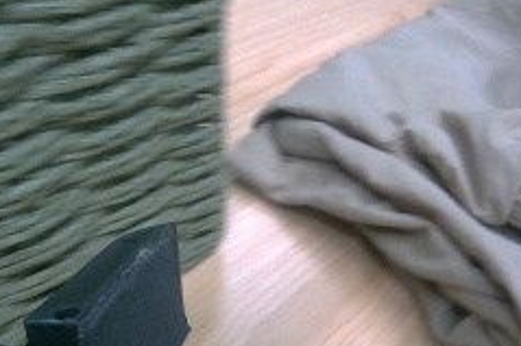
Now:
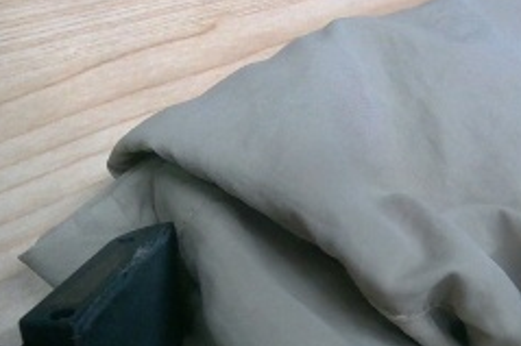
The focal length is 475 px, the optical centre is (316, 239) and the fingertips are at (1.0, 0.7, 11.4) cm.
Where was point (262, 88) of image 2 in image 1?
[318, 81]
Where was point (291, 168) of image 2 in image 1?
[340, 107]
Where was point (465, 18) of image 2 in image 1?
[406, 38]
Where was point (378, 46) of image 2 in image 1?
[365, 58]
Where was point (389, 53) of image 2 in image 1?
[370, 60]
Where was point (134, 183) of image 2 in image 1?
[265, 129]
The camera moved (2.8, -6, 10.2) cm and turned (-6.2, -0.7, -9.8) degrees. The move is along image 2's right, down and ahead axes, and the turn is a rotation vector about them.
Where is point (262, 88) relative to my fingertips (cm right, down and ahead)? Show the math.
Same point in image 1: (318, 81)
Lens distortion: small
With the camera's turn undone = (318, 81) rotated by (6.2, 0.7, 9.8) degrees = (357, 25)
Shift in x = 357 − 262 = 95 px
Pixels from centre = 357 − 316 = 41 px
Depth = (focal length × move right − pixels from centre × move ahead) / shift = (475 × 2.8 − 41 × 10.2) / 95 = (1330 − 418.2) / 95 = 911.8 / 95 = 9.6 cm
Right of the camera = (x − centre x) × depth / focal length = (262 − 316) × 9.6 / 475 = -1.1 cm
Down from the camera = (y − centre y) × depth / focal length = (88 − 239) × 9.6 / 475 = -3.1 cm
Offset = (right, down, depth) − fingertips = (-1.1, -3.1, 9.6) − (1.0, 0.7, 11.4) = (-2.1, -3.8, -1.8) cm
Between the fingers? no
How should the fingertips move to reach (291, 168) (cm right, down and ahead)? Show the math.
Same point in image 1: (340, 107)
Lens distortion: small
With the camera's turn undone = (340, 107) rotated by (6.2, 0.7, 9.8) degrees = (374, 57)
Shift in y = 57 − 168 = -111 px
Pixels from centre = 57 − 239 = -182 px
Depth = (focal length × move down − pixels from centre × move ahead) / shift = (475 × (-6) − (-182) × 10.2) / (-111) = (-2850 − (-1856.4)) / (-111) = -993.6 / (-111) = 9.0 cm
Right of the camera = (x − centre x) × depth / focal length = (291 − 316) × 9.0 / 475 = -0.5 cm
Down from the camera = (y − centre y) × depth / focal length = (168 − 239) × 9.0 / 475 = -1.3 cm
Offset = (right, down, depth) − fingertips = (-0.5, -1.3, 9.0) − (1.0, 0.7, 11.4) = (-1.5, -2.0, -2.4) cm
Between the fingers? no
